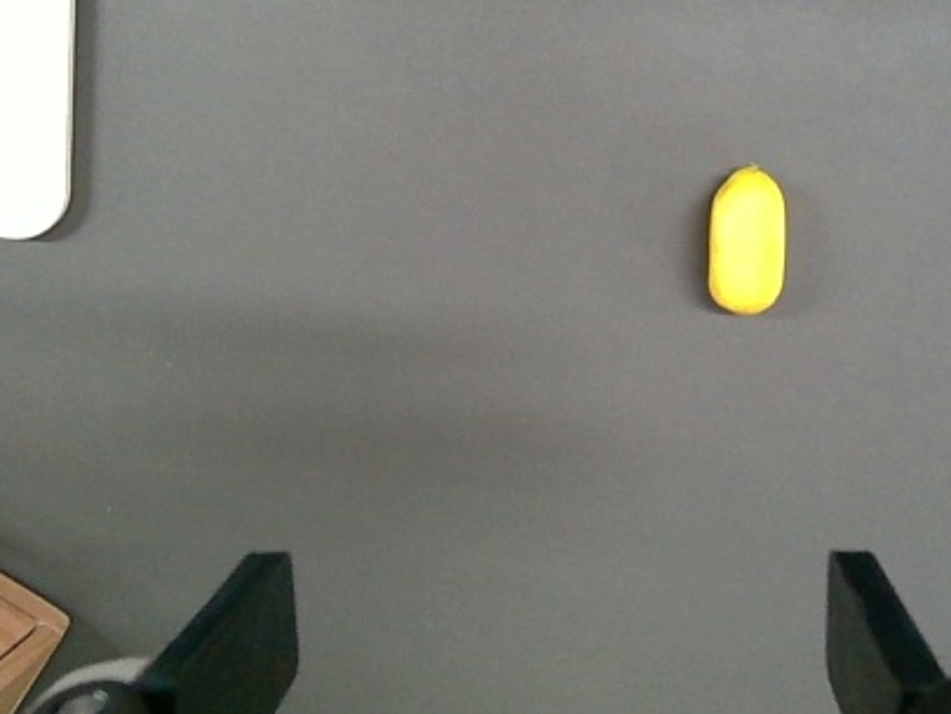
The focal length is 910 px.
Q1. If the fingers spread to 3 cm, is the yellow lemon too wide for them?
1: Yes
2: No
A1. 1

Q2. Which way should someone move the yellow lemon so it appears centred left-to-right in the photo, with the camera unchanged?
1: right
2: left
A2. 2

